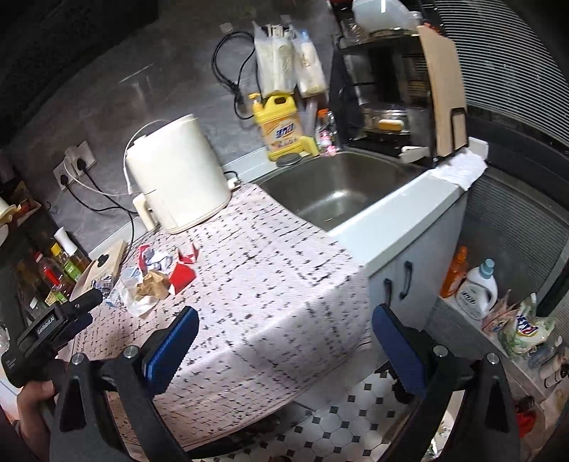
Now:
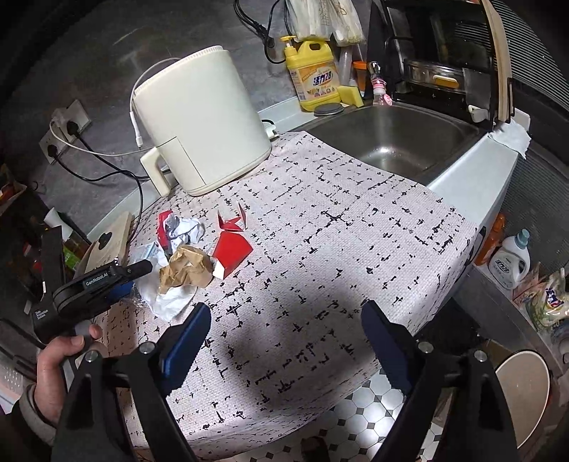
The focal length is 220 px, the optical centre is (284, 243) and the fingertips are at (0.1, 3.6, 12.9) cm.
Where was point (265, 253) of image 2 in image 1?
[202, 280]
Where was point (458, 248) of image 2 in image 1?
[334, 282]
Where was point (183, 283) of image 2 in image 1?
[148, 294]
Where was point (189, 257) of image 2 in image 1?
[155, 278]
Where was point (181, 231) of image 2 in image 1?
[154, 260]
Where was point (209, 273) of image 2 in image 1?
[165, 290]
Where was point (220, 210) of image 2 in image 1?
[183, 247]
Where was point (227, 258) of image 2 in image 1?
[178, 282]
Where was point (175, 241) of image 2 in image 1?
[150, 267]
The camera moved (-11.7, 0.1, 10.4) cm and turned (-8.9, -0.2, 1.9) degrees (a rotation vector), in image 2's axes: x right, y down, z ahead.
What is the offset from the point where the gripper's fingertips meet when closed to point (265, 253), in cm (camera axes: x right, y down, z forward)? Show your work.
Match in image 1: (202, 280)
Lens distortion: too large to triangulate
Depth by eye: about 25.9 cm
Right of the camera = (x - centre x) * depth / focal length = (265 - 284) * 25.9 / 220 = -2.2 cm
Down from the camera = (y - centre y) * depth / focal length = (253 - 243) * 25.9 / 220 = 1.2 cm
Offset = (right, down, depth) - fingertips = (-2.2, 1.2, 25.9) - (0.1, 3.6, 12.9) = (-2.3, -2.4, 13.0) cm
Would the fingertips close on that exact spot? no
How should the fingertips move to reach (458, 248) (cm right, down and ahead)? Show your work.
Match in image 1: (334, 282)
Lens distortion: too large to triangulate
Depth by eye: about 17.6 cm
Right of the camera: about 18.3 cm
Down from the camera: about 0.5 cm
Offset = (right, down, depth) - fingertips = (18.3, 0.5, 17.6) - (0.1, 3.6, 12.9) = (18.2, -3.1, 4.7) cm
Would the fingertips close on that exact spot? no
